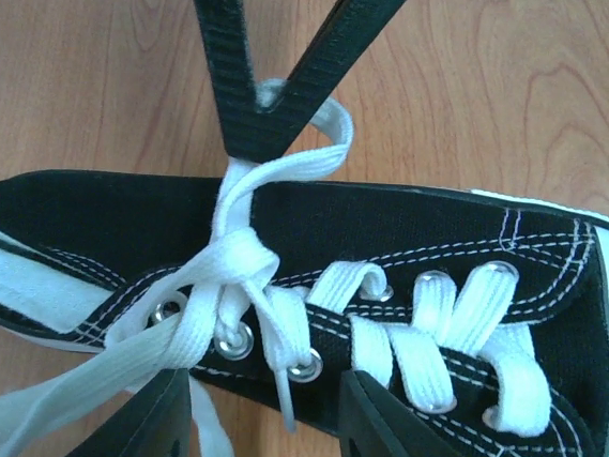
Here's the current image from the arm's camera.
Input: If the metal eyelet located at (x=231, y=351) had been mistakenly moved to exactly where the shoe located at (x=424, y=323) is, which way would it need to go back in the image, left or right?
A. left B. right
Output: A
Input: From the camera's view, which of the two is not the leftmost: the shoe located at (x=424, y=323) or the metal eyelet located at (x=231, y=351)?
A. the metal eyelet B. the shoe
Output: B
